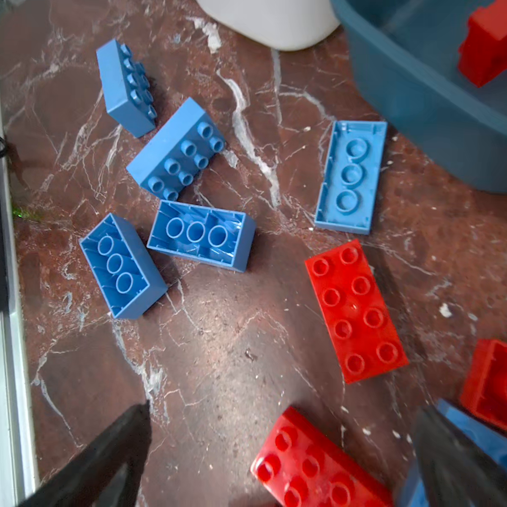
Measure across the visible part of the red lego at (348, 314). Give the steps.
Real size ≈ 3.1 cm
Edge pixels: (325, 324), (383, 301)
Size in pixels = √((383 − 325)² + (324 − 301)²) = 62 px
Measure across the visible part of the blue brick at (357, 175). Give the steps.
Real size ≈ 3.2 cm
Edge pixels: (324, 169), (378, 179)
Size in pixels = √((378 − 324)² + (179 − 169)²) = 55 px
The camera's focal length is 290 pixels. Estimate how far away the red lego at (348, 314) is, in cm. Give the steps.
Depth = focal length × real size / size in pixels = 290 × 3.1 / 62 = 14.5 cm
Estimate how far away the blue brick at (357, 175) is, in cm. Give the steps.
Depth = focal length × real size / size in pixels = 290 × 3.2 / 55 = 16.9 cm
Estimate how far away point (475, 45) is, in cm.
15.5
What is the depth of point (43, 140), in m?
0.276
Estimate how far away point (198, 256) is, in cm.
17.4
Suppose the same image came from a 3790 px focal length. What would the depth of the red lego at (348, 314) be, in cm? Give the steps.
Depth = focal length × real size / size in pixels = 3790 × 3.1 / 62 = 189.5 cm
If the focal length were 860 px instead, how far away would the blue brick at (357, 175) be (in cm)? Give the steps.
Depth = focal length × real size / size in pixels = 860 × 3.2 / 55 = 50.0 cm
